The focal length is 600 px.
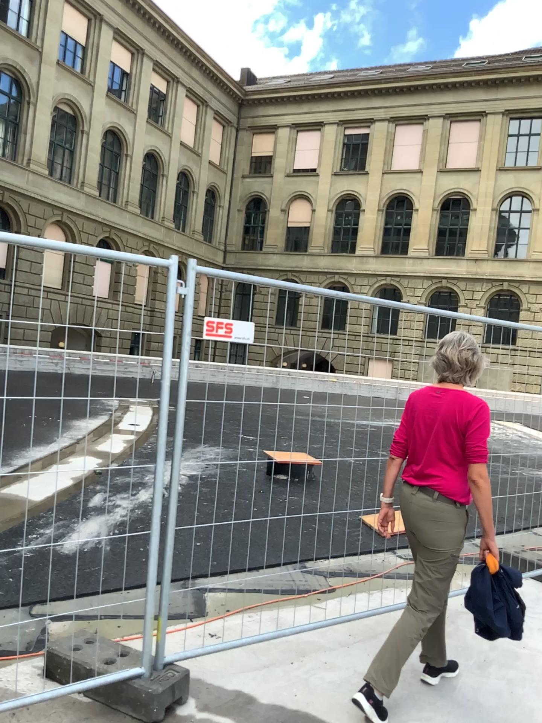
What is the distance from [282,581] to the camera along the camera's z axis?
13.7ft

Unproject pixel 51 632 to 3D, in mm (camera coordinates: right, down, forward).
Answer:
(-1072, 1323, 2896)

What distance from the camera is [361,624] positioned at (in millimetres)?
3518

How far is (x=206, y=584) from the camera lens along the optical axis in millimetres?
3930

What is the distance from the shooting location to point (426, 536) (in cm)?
273

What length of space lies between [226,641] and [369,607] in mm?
1073

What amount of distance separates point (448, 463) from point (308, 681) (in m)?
1.28

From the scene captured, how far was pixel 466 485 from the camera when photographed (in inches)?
107

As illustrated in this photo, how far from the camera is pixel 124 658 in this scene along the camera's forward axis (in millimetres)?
2758

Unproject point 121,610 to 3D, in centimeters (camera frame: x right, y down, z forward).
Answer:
(-88, 146, 347)

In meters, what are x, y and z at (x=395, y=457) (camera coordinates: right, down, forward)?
(0.62, 0.50, 3.04)

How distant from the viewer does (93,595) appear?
354cm

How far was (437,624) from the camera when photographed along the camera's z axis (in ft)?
9.32

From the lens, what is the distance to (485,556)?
2.69 meters
